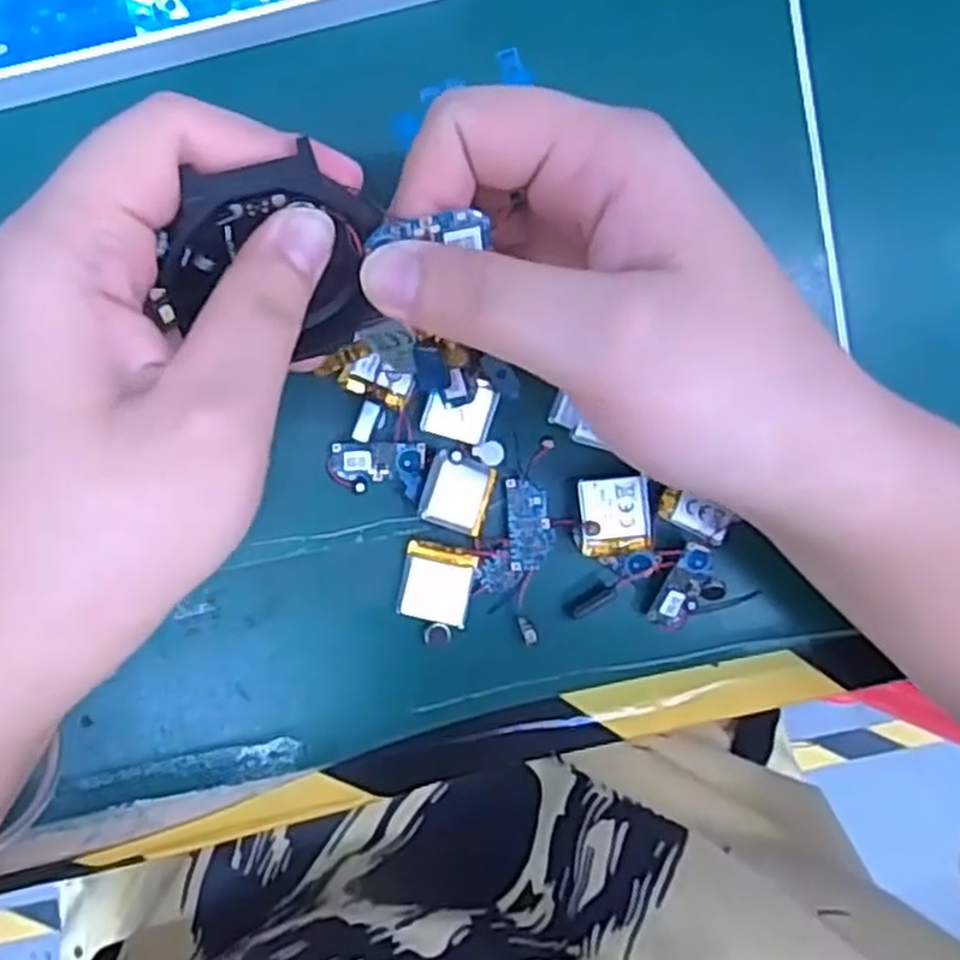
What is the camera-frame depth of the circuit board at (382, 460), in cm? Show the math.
Edge pixels: (326, 462), (425, 464)
Physical size across the view ≈ 3.0 cm
Size in pixels = √((425 - 326)² + (464 - 462)²) = 99 px
Focal length ≈ 830 px
Distance = focal length × physical size / size in pixels = 830 × 3.0 / 99 = 25.2 cm
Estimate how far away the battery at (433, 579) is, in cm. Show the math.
Edge pixels: (444, 546), (427, 625)
Physical size across the view ≈ 2.5 cm
Size in pixels = √((444 - 427)² + (625 - 546)²) = 81 px
Distance = focal length × physical size / size in pixels = 830 × 2.5 / 81 = 25.6 cm
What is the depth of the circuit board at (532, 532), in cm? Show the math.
Edge pixels: (525, 478), (528, 574)
Physical size across the view ≈ 3.0 cm
Size in pixels = √((528 - 525)² + (574 - 478)²) = 96 px
Distance = focal length × physical size / size in pixels = 830 × 3.0 / 96 = 25.9 cm
